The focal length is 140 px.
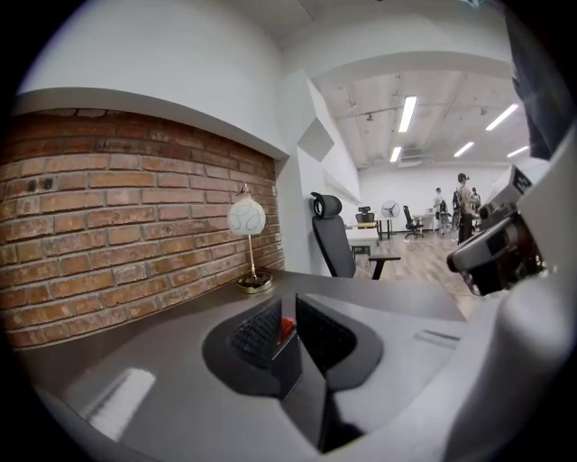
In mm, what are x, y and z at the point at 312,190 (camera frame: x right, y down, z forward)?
(160, -260, 896)

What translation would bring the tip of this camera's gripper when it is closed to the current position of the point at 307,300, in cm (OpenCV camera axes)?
(0.6, 0.0, -1.5)

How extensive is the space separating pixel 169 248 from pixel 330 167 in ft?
5.54

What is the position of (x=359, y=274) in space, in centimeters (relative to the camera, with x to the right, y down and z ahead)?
(116.0, 75.3, 203.3)

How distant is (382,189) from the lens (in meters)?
4.55

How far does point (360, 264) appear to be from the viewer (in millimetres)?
2443

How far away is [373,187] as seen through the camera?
4.71m

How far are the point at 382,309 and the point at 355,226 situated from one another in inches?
145.07

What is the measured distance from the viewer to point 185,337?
0.23m

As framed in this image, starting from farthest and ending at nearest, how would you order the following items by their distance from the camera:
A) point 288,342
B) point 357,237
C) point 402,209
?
point 402,209, point 357,237, point 288,342

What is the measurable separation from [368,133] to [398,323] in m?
4.47

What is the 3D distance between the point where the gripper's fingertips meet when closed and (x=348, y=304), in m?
0.32

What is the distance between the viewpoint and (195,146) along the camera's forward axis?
1.468ft

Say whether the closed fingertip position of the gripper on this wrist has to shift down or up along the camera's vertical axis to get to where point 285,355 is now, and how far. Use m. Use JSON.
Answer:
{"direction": "down", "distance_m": 0.092}

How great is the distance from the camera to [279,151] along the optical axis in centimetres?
73.1

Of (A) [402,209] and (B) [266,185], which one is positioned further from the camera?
(A) [402,209]

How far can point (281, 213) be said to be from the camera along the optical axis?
2.894 ft

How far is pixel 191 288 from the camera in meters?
0.42

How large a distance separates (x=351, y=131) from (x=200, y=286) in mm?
4202

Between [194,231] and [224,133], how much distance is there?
433 mm

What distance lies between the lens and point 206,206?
50.3 cm

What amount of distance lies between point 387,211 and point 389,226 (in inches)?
24.06

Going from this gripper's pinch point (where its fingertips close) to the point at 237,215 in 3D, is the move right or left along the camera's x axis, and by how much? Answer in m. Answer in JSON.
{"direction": "left", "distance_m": 0.166}

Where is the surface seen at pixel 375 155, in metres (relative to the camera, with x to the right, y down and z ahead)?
(3.233, -2.747, 4.211)

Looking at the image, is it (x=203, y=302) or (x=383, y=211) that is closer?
(x=203, y=302)

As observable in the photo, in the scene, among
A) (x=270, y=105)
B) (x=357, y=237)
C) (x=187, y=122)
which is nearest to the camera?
(x=187, y=122)

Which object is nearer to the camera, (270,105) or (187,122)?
(187,122)
